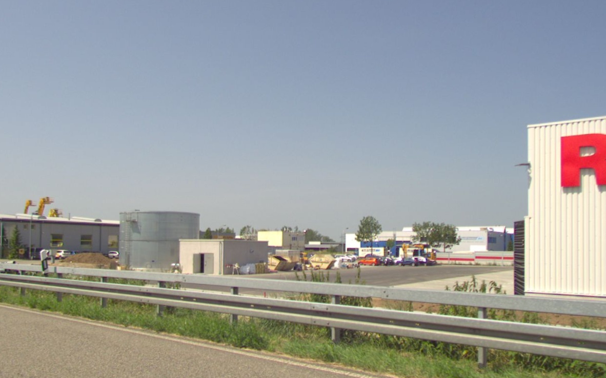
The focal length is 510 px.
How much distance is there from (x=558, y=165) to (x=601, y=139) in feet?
6.08

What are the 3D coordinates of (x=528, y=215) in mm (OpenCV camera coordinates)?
(10083, 1257, 24029)

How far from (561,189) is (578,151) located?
1694 millimetres

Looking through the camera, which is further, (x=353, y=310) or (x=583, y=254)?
(x=583, y=254)

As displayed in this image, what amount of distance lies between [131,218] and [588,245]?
52203mm

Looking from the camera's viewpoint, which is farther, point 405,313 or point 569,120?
point 569,120

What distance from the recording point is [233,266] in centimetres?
5819

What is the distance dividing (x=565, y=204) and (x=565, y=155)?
204 centimetres

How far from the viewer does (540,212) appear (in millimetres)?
23839

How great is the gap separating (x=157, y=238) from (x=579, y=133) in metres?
50.3

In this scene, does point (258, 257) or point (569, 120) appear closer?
point (569, 120)

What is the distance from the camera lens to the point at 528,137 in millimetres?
24442

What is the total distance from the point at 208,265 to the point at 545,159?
40824mm

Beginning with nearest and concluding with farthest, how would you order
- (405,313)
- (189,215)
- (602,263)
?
1. (405,313)
2. (602,263)
3. (189,215)

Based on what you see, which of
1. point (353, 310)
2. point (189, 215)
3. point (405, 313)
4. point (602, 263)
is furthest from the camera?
point (189, 215)

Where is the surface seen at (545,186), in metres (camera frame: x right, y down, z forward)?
(10.66, -0.03, 23.86)

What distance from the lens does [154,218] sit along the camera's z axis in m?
63.0

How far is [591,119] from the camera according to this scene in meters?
23.2

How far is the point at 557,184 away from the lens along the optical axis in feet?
77.6

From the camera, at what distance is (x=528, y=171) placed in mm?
24243

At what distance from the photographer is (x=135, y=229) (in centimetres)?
6319

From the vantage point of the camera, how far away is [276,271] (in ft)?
221

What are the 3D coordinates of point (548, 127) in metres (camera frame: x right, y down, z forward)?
(10.81, -2.55, 24.04)
